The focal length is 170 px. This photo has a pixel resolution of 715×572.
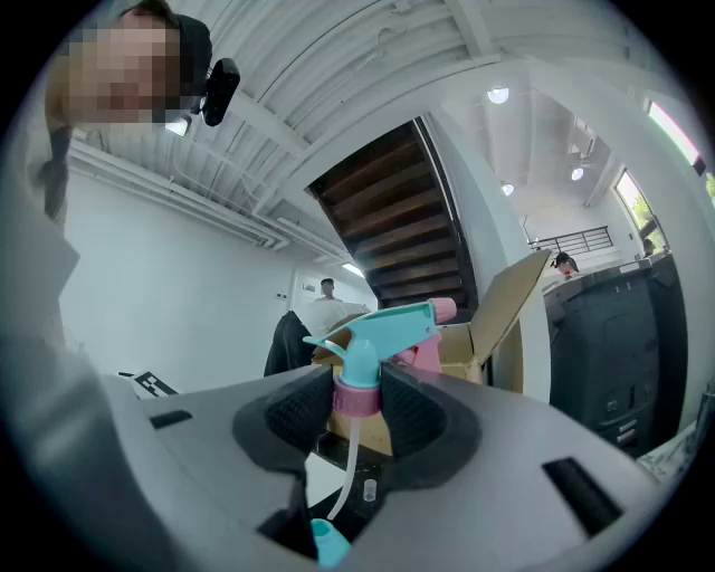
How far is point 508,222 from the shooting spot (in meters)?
0.465

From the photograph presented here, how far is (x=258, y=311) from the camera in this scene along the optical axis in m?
2.259

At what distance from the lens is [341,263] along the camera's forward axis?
10.233ft

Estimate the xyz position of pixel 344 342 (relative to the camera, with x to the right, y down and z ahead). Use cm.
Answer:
(-4.4, 22.5, 62.8)

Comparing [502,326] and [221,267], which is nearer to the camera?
[502,326]

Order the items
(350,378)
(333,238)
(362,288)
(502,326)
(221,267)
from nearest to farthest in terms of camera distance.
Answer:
1. (350,378)
2. (502,326)
3. (221,267)
4. (333,238)
5. (362,288)

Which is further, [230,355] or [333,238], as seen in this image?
[333,238]

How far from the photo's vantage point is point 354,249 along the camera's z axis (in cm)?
210.9

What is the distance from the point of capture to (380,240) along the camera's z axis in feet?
6.292

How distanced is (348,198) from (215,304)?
211.4 centimetres

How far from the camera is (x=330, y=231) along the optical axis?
8.159 feet

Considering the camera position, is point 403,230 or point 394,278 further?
point 394,278

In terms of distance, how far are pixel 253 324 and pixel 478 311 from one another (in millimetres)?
2548

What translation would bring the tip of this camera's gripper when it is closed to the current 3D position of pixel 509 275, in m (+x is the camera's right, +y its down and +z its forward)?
(0.448, -0.078, 0.279)

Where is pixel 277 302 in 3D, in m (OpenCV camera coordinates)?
(-1.246, 0.289, 2.527)

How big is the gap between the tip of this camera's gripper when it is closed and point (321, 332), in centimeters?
74.5

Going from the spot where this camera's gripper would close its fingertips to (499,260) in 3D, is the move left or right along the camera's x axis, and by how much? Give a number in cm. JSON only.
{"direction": "right", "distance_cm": 57.6}

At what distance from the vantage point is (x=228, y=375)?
5.642 feet

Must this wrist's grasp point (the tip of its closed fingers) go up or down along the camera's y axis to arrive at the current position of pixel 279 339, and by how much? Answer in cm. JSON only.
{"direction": "down", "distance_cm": 23.7}

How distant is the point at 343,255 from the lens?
295.8 centimetres

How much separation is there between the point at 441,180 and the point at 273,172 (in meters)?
1.824

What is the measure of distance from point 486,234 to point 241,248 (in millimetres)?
2796

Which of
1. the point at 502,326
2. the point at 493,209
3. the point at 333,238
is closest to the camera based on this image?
the point at 502,326

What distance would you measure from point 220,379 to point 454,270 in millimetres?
3159

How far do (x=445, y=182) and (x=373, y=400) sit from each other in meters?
2.034

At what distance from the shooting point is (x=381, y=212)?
5.624ft

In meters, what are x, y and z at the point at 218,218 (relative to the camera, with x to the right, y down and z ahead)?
(-1.881, -0.897, 1.843)
